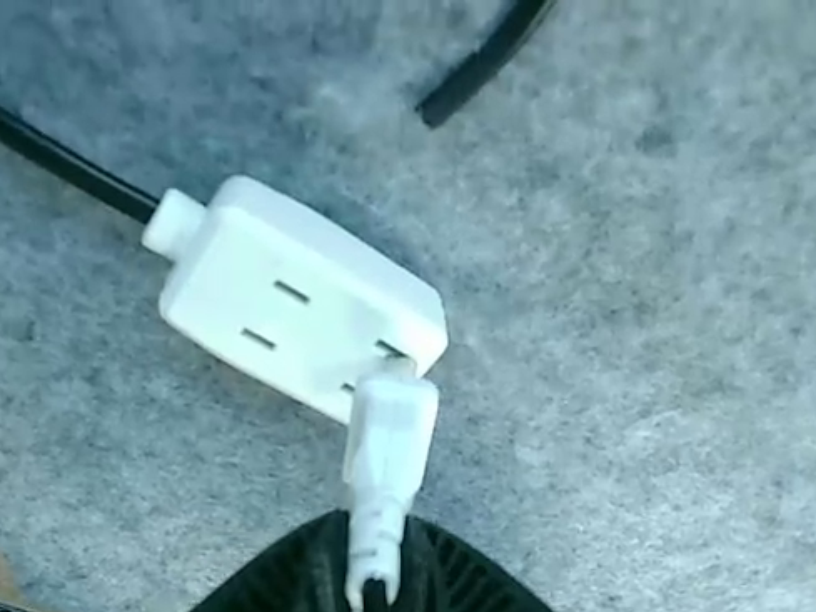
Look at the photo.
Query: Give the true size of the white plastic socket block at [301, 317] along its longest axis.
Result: Around 5.2 centimetres long.
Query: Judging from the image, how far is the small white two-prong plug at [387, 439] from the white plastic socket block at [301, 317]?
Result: ~3.4 centimetres
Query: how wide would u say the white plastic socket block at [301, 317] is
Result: I'd estimate 3.5 centimetres.
